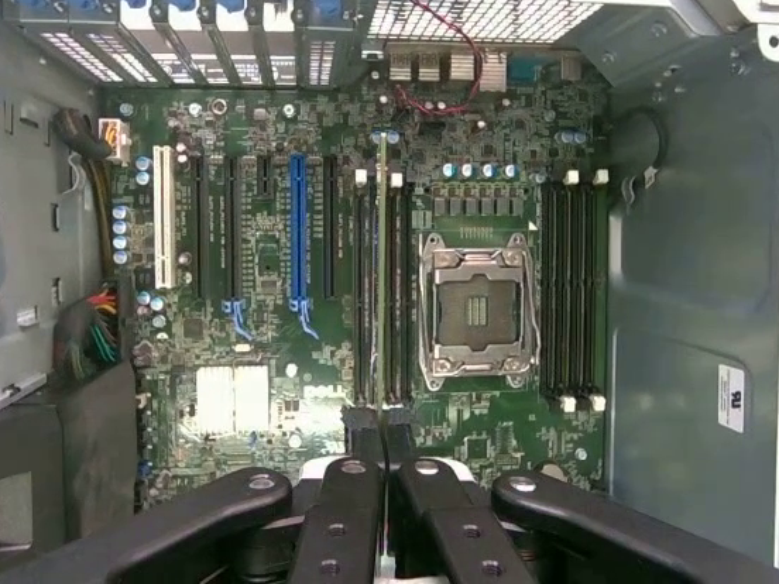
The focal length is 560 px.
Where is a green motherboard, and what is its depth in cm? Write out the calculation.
Location: (294, 209)
Endpoints: (135, 298), (605, 277)
Apparent span = √((605 − 135)² + (298 − 277)²) = 470 px
True span ≈ 30.6 cm
Distance = focal length × true span / apparent span = 560 × 30.6 / 470 = 36.5 cm
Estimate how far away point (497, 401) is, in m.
0.371
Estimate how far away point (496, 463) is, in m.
0.373
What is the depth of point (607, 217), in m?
0.374
